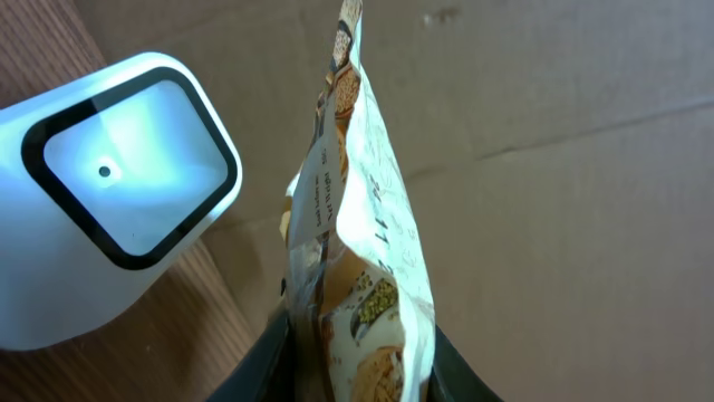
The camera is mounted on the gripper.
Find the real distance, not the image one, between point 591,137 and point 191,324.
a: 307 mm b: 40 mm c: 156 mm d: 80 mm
a: 307 mm
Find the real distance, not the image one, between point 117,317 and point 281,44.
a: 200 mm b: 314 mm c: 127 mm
a: 200 mm
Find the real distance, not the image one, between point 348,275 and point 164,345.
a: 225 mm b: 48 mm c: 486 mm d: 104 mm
a: 225 mm
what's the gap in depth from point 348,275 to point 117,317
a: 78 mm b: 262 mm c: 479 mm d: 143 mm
d: 143 mm
